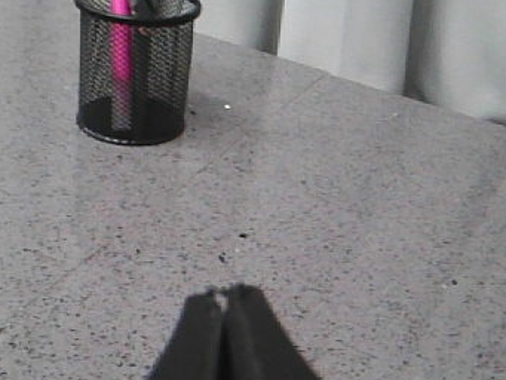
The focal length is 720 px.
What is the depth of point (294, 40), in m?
0.72
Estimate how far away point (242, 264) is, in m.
0.41
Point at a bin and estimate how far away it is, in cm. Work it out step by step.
Location: (135, 64)
Edge pixels: (80, 62), (188, 67)
Size in the image = √((188 − 80)² + (67 − 62)²) = 108 px
Actual size ≈ 7.7 cm
Depth = focal length × actual size / size in the image = 720 × 7.7 / 108 = 51.3 cm
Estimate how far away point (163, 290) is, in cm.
38.5
